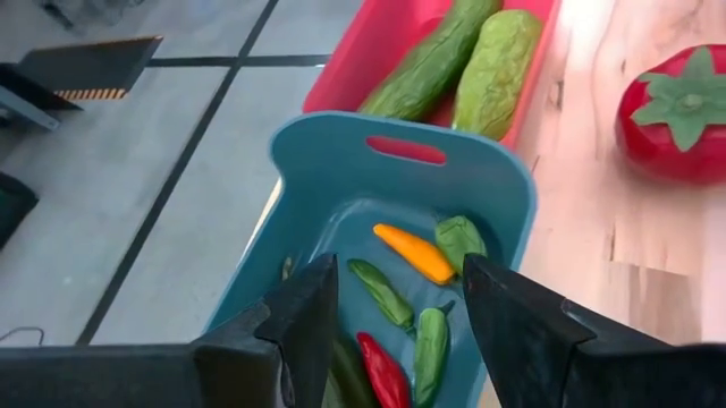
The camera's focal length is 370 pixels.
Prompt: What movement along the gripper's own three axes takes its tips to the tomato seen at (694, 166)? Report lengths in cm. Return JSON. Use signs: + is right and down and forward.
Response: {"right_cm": 13.9, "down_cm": -1.7, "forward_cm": 6.6}

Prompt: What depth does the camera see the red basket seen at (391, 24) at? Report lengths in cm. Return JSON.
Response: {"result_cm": 28.9}

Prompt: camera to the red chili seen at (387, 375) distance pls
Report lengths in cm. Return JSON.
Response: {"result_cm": 19.4}

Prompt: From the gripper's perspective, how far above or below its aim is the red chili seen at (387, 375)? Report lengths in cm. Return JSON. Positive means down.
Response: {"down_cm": 9.4}

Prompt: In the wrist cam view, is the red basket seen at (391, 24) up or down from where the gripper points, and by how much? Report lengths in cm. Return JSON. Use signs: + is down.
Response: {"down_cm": -9.3}

